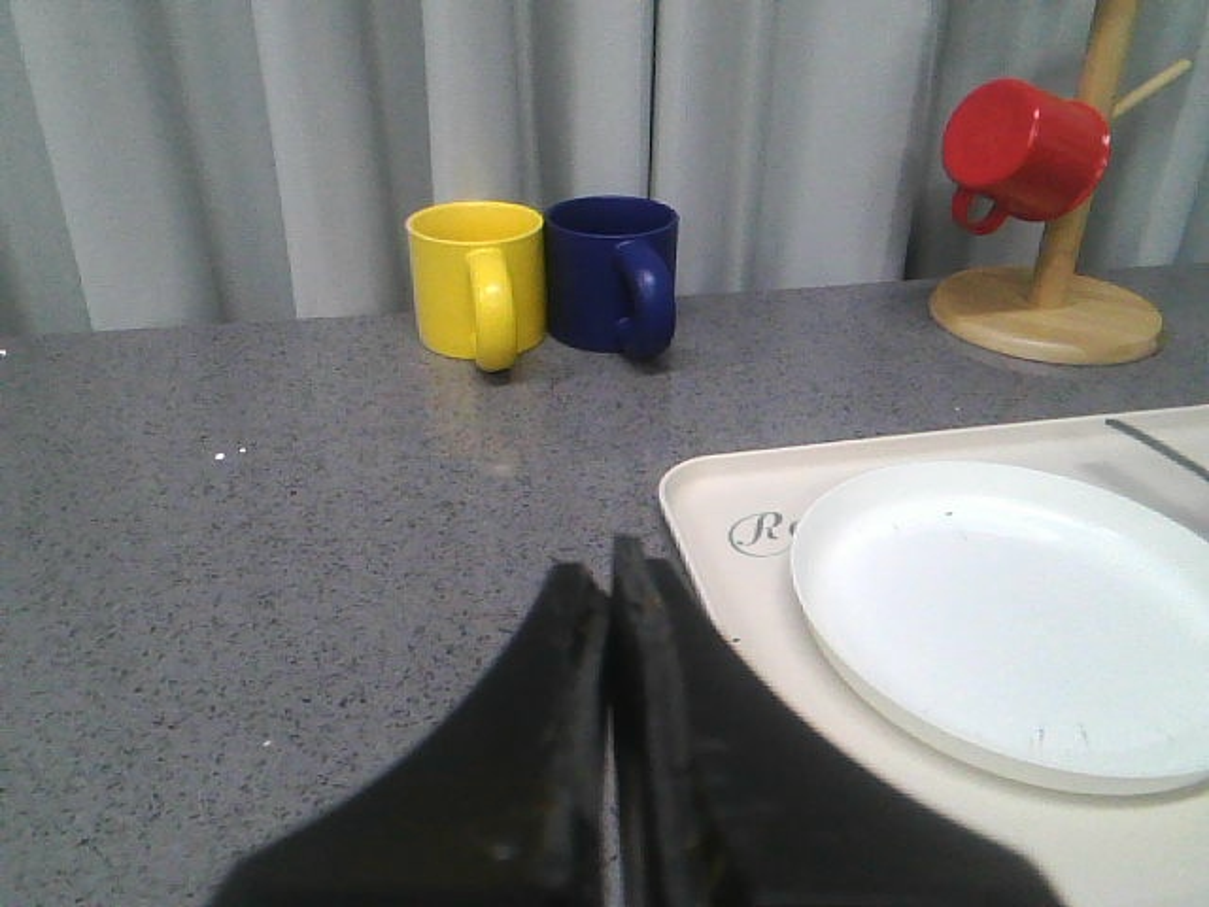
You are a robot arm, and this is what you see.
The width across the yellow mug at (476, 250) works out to three inches.
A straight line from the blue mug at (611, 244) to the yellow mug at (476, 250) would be three inches long.
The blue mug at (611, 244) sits twenty-two inches from the camera.
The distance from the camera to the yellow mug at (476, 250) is twenty-two inches.
